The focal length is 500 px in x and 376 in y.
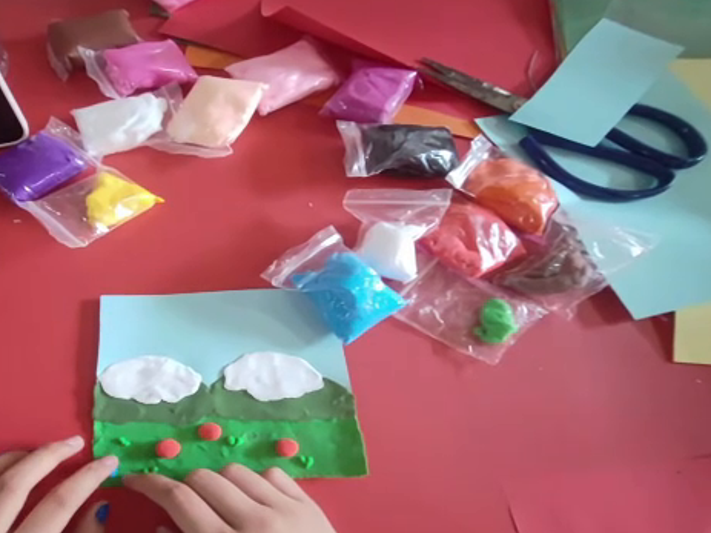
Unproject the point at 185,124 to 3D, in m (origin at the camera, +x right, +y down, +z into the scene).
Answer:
(-0.116, -0.132, 0.347)

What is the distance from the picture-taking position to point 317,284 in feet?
0.977

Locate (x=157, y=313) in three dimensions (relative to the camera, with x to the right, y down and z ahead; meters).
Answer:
(-0.117, 0.036, 0.284)

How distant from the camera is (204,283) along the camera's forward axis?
299 mm

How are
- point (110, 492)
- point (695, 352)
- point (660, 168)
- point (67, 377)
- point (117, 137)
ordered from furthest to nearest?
1. point (660, 168)
2. point (695, 352)
3. point (117, 137)
4. point (67, 377)
5. point (110, 492)

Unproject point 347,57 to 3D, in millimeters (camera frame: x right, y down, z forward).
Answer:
(-10, -199, 405)

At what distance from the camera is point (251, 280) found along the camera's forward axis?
1.008 ft

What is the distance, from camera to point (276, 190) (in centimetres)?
35.0

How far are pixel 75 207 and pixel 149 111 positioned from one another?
4.25 inches

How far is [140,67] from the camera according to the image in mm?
342

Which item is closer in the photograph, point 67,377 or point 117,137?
point 67,377

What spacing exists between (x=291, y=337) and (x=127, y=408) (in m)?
0.113

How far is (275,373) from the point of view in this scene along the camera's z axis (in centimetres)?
28.8

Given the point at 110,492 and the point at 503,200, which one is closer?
the point at 110,492

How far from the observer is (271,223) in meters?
0.334

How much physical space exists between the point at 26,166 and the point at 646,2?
48.6cm

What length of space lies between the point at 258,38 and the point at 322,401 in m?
0.360

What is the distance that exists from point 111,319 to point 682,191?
0.384 m

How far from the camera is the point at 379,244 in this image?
0.319 meters

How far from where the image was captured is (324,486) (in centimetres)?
26.2

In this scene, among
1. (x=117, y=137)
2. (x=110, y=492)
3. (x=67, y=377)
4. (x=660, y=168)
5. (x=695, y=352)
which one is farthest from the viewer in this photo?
(x=660, y=168)

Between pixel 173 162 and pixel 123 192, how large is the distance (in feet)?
0.172
